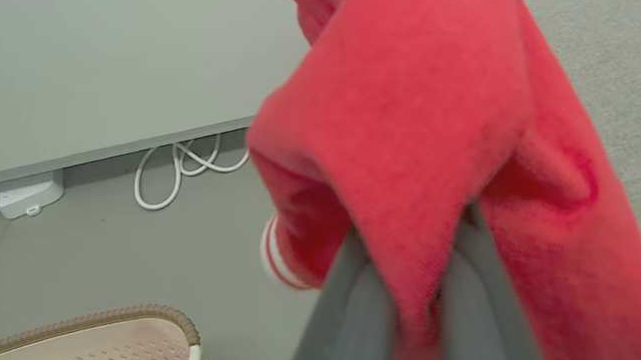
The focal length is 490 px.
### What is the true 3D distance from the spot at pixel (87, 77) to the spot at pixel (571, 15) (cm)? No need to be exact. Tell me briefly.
Straight-line distance, the spot at pixel (87, 77) to the spot at pixel (571, 15): 64 centimeters.

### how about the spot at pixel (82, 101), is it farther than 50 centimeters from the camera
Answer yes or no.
Yes

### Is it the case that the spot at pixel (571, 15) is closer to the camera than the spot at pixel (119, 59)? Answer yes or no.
Yes

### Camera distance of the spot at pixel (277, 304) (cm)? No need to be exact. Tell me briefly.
Seen from the camera, the spot at pixel (277, 304) lies at a depth of 66 centimeters.

